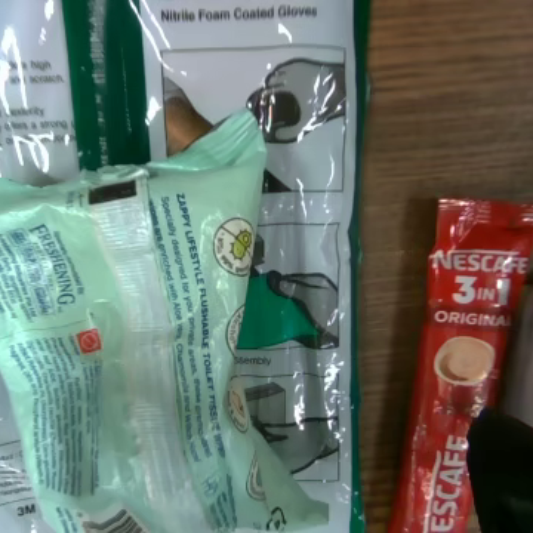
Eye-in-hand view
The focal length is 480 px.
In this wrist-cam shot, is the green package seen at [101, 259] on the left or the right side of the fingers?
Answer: Left, no doubt.
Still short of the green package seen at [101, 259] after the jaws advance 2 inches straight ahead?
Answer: nope
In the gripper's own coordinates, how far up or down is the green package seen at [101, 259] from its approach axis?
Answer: Move the gripper 1.0 inches up.
